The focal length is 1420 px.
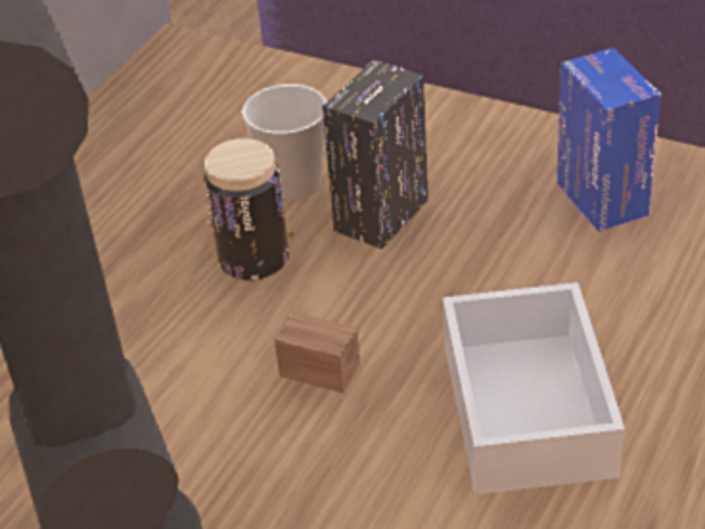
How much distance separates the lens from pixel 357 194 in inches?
57.97

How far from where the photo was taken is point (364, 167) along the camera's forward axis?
4.729ft

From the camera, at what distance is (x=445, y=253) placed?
1.492m

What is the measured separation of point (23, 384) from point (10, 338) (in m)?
0.047

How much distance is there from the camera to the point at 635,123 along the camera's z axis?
1.425 m

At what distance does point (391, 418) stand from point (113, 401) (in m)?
0.346

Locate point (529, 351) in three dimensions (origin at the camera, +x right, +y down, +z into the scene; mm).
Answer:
(171, 84, 1371)

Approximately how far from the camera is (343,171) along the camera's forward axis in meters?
1.463

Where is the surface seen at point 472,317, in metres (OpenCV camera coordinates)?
(0.114, 0.050, 1.356)

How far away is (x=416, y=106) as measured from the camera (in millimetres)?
1462

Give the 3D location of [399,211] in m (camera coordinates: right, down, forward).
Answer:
(0.050, -0.056, 1.508)

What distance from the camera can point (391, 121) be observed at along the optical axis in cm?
142.7

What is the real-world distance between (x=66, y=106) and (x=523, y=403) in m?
0.611

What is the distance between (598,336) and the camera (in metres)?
1.385

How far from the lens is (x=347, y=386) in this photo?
1.354m
